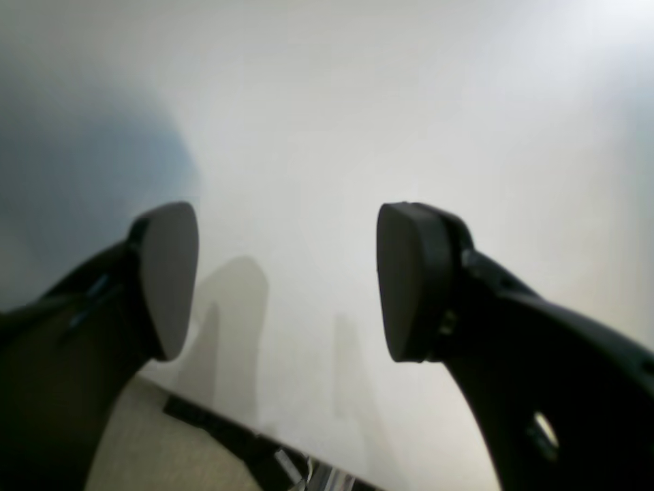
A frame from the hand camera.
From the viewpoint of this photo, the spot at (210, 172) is 0.184 meters away.
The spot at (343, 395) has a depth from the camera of 0.184 meters.
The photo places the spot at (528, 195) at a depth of 0.214 meters.
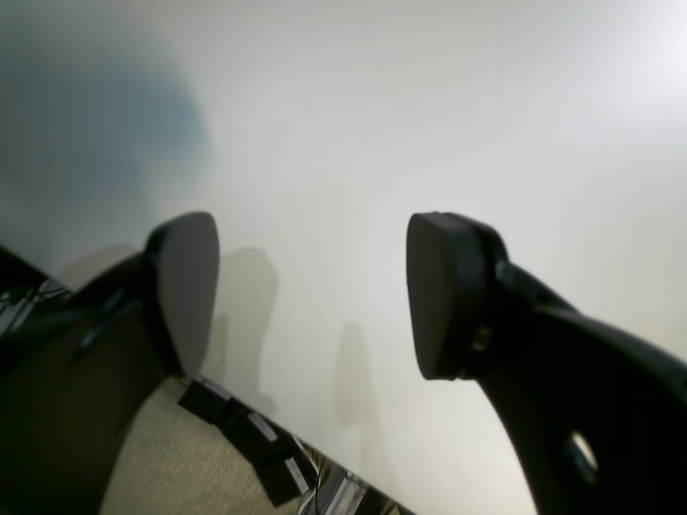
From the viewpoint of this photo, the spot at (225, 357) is 0.183 meters away.
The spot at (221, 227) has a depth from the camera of 0.188 meters.
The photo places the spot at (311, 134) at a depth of 0.200 meters.
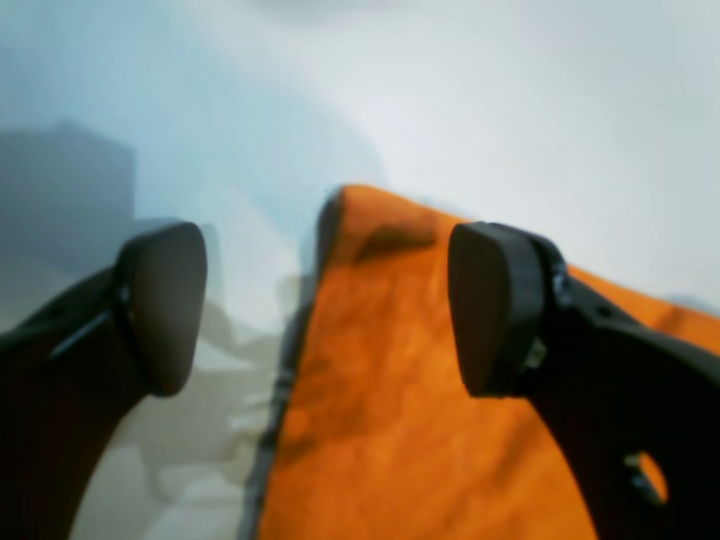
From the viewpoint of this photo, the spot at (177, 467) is 0.141 meters away.
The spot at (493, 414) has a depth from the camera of 0.161 meters.
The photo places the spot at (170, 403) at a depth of 0.136 meters.
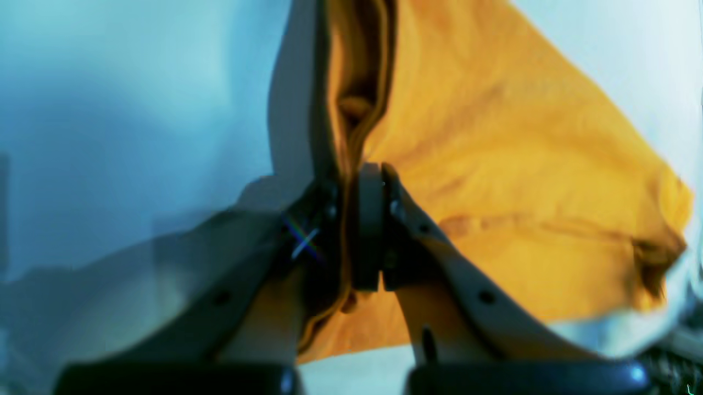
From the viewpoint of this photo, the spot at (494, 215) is 0.177 meters away.
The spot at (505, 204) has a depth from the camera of 0.179 meters.
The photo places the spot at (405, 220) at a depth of 0.089 meters.
